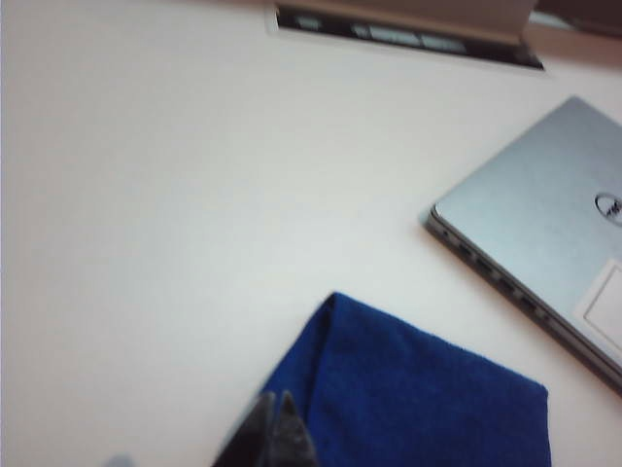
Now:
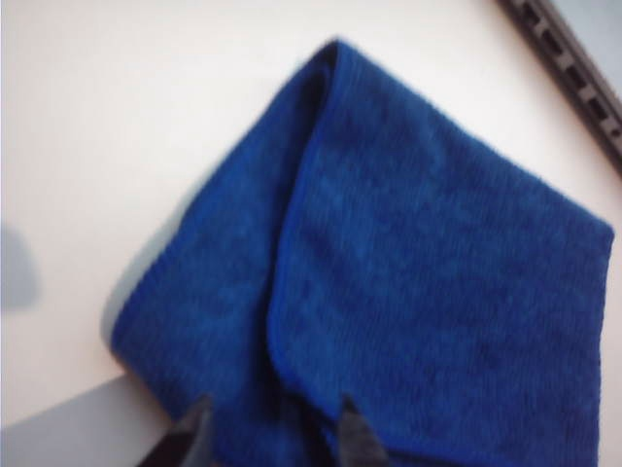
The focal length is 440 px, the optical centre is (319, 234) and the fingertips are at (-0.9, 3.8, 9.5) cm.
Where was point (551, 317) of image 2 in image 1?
[506, 456]
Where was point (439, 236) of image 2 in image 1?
[414, 403]
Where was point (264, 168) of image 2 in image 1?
[300, 369]
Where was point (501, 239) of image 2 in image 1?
[460, 402]
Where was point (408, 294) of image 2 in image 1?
[396, 444]
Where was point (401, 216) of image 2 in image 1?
[386, 391]
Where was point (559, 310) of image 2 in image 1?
[511, 451]
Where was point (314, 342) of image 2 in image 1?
out of view
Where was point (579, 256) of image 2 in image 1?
[521, 410]
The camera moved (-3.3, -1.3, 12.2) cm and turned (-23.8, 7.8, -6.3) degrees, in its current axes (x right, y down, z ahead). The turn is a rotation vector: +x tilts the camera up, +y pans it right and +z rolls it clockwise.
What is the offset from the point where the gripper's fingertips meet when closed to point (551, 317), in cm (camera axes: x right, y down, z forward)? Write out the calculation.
In image 1: (506, 456)
Lens distortion: small
Corrected for the turn = (506, 456) rotated by (23.8, -7.8, 6.3) degrees = (410, 265)
Disparity in x = 410 - 551 = -141 px
Pixels from centre = 410 - 319 = 91 px
Depth = (focal length * move right - pixels from centre * move ahead) / disparity = (440 * (-3.3) - 91 * 12.2) / (-141) = (-1452 - 1110.2) / (-141) = -2562.2 / (-141) = 18.2 cm
Right of the camera = (x - centre x) * depth / focal length = (551 - 319) * 18.2 / 440 = 9.6 cm
Down from the camera = (y - centre y) * depth / focal length = (317 - 234) * 18.2 / 440 = 3.4 cm
From the fingertips = (right, down, depth) - fingertips = (9.6, 3.4, 18.2) - (-0.9, 3.8, 9.5) = (10.5, -0.4, 8.7) cm
Would the fingertips close on that exact spot? no
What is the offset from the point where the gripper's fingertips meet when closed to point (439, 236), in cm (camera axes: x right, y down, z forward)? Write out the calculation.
In image 1: (414, 403)
Lens distortion: small
Corrected for the turn = (414, 403) rotated by (23.8, -7.8, 6.3) degrees = (340, 217)
Disparity in x = 340 - 439 = -99 px
Pixels from centre = 340 - 319 = 21 px
Depth = (focal length * move right - pixels from centre * move ahead) / disparity = (440 * (-3.3) - 21 * 12.2) / (-99) = (-1452 - 256.2) / (-99) = -1708.2 / (-99) = 17.3 cm
Right of the camera = (x - centre x) * depth / focal length = (439 - 319) * 17.3 / 440 = 4.7 cm
Down from the camera = (y - centre y) * depth / focal length = (236 - 234) * 17.3 / 440 = 0.1 cm
From the fingertips = (right, down, depth) - fingertips = (4.7, 0.1, 17.3) - (-0.9, 3.8, 9.5) = (5.6, -3.7, 7.8) cm
Would the fingertips close on that exact spot? no
